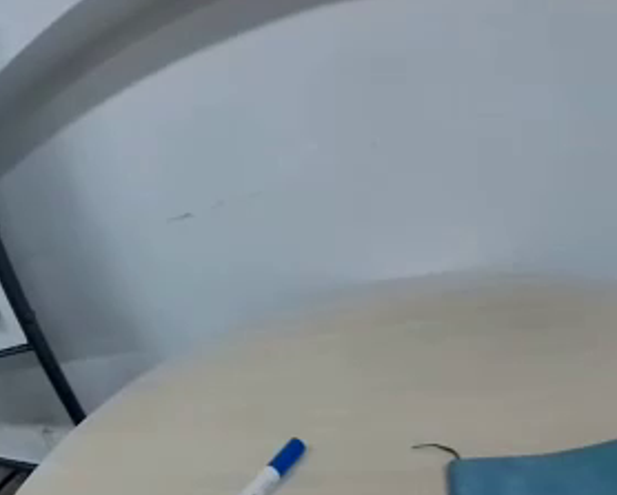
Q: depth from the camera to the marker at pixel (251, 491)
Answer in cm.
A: 20.5 cm
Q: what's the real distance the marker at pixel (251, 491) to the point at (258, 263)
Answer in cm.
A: 62.1 cm
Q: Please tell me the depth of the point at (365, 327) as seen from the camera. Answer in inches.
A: 20.7 in
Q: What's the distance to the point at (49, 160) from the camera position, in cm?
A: 83.3 cm
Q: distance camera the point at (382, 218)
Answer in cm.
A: 74.8 cm
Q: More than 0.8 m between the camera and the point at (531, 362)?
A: Nope
